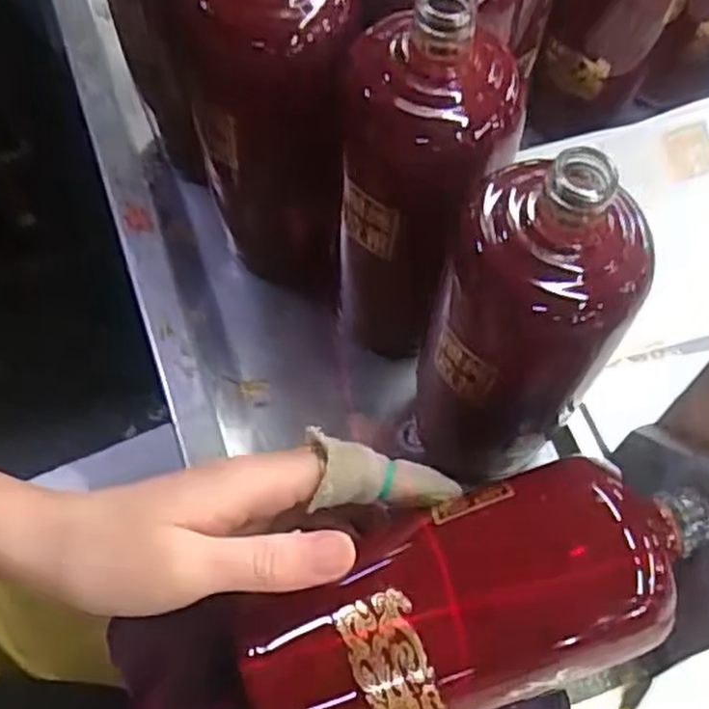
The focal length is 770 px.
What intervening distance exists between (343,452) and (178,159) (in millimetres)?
291

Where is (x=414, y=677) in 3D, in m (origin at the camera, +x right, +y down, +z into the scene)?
(0.022, 0.116, 0.256)

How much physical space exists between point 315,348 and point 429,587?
0.22m

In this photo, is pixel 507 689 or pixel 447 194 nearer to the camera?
pixel 507 689

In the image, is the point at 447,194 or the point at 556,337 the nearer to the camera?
the point at 556,337

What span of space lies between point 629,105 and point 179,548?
18.40 inches

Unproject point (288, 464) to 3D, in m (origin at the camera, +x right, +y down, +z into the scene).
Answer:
(-0.025, 0.045, 0.297)

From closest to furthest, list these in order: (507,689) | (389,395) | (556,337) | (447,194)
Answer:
(507,689), (556,337), (447,194), (389,395)

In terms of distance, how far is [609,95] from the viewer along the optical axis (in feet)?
1.82

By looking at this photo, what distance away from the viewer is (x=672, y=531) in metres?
0.29

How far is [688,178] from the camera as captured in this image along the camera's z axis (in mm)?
534

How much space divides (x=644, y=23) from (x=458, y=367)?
0.31 meters

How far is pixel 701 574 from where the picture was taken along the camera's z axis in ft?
0.98

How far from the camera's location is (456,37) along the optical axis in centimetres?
32.3

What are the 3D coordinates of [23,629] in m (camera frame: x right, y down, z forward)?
(-0.207, 0.176, 0.469)

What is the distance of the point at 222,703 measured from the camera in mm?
328

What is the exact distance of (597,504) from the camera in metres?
0.28

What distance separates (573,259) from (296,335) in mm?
217

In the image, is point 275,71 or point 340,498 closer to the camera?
point 340,498

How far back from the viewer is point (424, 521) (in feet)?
0.96

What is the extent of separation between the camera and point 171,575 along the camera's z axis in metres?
0.26

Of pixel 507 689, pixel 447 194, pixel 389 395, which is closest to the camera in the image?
pixel 507 689
